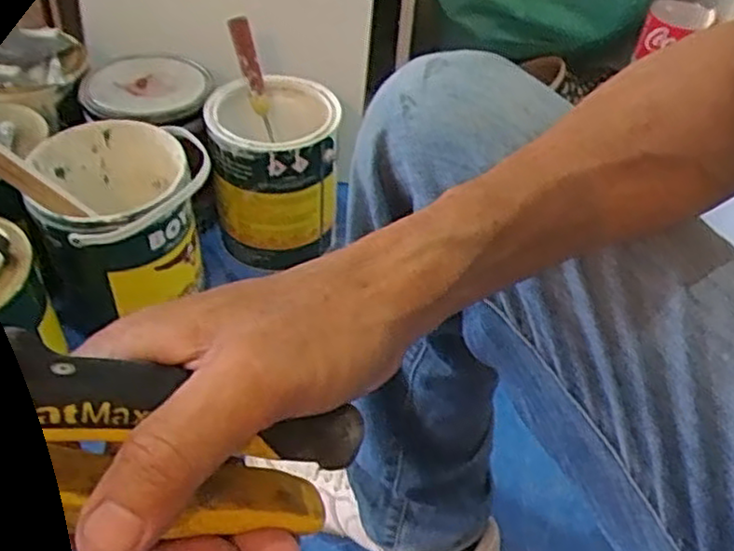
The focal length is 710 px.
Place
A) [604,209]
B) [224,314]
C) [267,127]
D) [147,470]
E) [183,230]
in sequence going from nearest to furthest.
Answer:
[147,470]
[224,314]
[604,209]
[183,230]
[267,127]

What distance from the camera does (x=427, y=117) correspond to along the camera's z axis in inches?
14.23

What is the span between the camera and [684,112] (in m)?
0.308

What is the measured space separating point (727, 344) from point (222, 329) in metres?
0.265

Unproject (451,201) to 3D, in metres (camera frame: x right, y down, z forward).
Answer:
(0.030, -0.026, 0.251)

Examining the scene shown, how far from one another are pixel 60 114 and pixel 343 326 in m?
0.885

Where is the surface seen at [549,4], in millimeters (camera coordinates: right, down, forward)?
(280, -417, 1095)

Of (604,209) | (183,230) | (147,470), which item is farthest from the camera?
(183,230)

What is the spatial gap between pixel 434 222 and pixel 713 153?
0.494 ft

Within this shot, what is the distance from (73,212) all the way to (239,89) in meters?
0.278

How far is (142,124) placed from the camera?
2.756 feet

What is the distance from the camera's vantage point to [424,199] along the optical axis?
37.9 cm

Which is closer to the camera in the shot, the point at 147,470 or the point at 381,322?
the point at 147,470

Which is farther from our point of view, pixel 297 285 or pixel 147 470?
pixel 297 285

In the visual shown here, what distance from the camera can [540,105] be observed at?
362 millimetres

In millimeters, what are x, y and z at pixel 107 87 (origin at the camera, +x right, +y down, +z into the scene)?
(-335, -244, 920)

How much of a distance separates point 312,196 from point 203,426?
0.737 m

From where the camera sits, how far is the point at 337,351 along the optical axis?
19.9cm

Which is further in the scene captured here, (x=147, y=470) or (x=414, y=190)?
(x=414, y=190)

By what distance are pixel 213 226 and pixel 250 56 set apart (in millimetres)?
251

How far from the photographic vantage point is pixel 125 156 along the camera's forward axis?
0.894 m

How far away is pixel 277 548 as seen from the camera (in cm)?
21.5

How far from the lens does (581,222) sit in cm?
28.7
